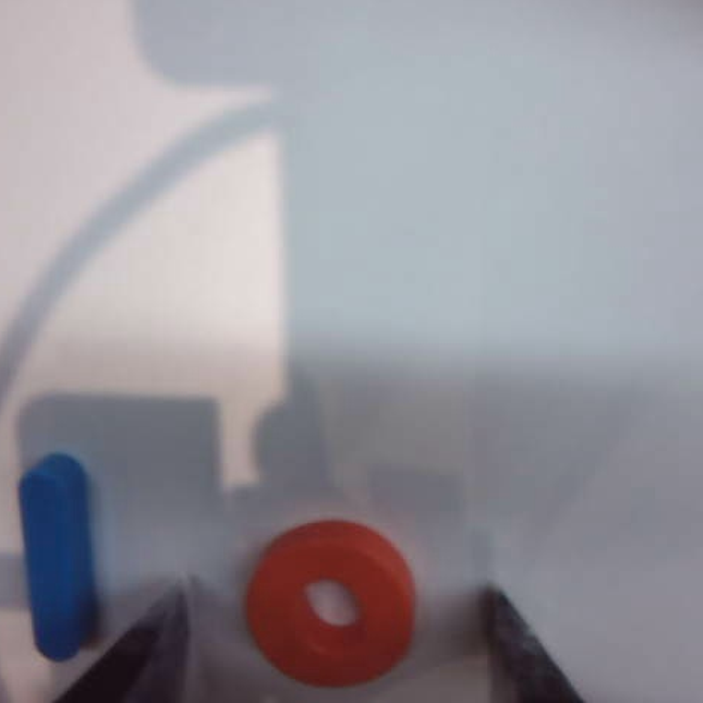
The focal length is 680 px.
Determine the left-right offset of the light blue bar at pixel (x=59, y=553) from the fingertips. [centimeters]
Looks like 4.1 centimeters left.
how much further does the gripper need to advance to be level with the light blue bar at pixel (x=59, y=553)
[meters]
0.006 meters forward.
